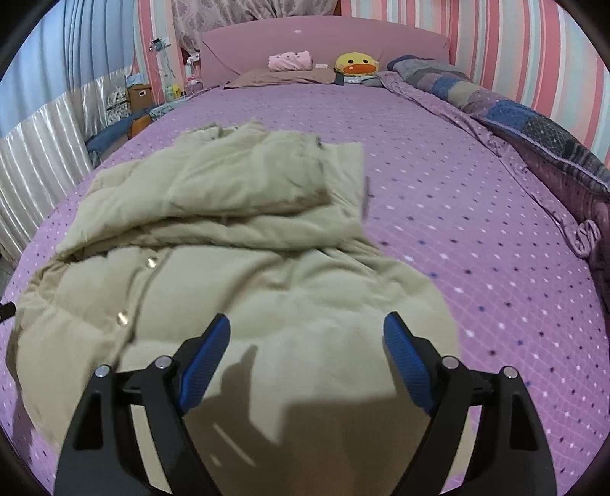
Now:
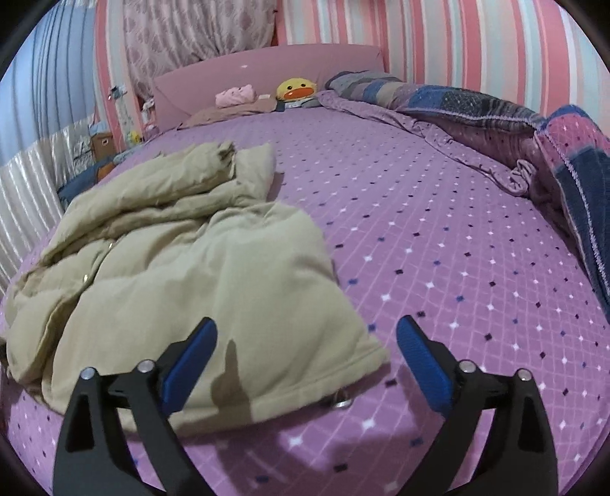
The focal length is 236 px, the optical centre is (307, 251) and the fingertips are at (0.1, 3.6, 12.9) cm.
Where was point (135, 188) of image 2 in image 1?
[190, 191]
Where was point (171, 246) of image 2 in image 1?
[252, 290]
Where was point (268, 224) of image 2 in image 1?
[397, 298]
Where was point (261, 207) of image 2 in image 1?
[379, 262]
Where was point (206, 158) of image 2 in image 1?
[301, 167]
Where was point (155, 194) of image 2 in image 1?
[222, 205]
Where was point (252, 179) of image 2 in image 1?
[352, 200]
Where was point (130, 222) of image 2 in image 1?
[181, 236]
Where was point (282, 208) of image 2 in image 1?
[409, 275]
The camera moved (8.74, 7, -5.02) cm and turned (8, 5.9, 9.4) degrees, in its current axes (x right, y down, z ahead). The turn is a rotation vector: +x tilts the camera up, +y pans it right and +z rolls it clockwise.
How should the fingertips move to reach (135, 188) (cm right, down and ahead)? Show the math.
In image 1: (190, 191)
Lens distortion: too large to triangulate
Depth by eye ≈ 23.1 cm
Right of the camera ≈ -21.6 cm
Down from the camera ≈ -7.9 cm
From the fingertips = (right, down, depth) - fingertips = (-21.6, -7.9, 23.1) - (0.1, 3.6, 12.9) = (-21.7, -11.5, 10.2) cm
Between the fingers? no
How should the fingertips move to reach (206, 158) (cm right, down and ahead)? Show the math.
In image 1: (301, 167)
Lens distortion: too large to triangulate
Depth by eye ≈ 25.8 cm
Right of the camera ≈ -12.6 cm
Down from the camera ≈ -11.5 cm
From the fingertips = (right, down, depth) - fingertips = (-12.6, -11.5, 25.8) - (0.1, 3.6, 12.9) = (-12.7, -15.1, 12.9) cm
Between the fingers? no
